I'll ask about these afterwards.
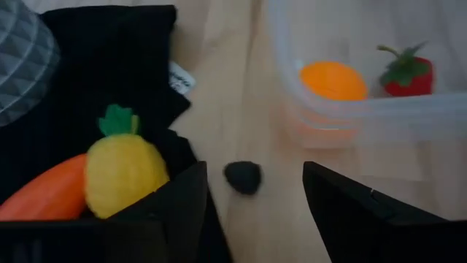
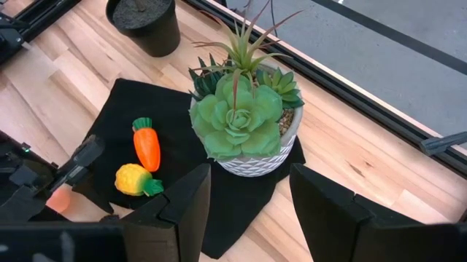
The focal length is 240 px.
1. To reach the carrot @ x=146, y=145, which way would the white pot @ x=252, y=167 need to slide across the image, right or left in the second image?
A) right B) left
B) left
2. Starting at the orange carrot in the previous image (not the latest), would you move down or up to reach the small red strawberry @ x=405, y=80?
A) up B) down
A) up
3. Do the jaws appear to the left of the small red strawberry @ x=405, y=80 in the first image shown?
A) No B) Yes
B) Yes
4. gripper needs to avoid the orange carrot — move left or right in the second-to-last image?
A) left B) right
B) right
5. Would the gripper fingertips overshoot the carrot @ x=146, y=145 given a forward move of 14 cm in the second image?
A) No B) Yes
A) No
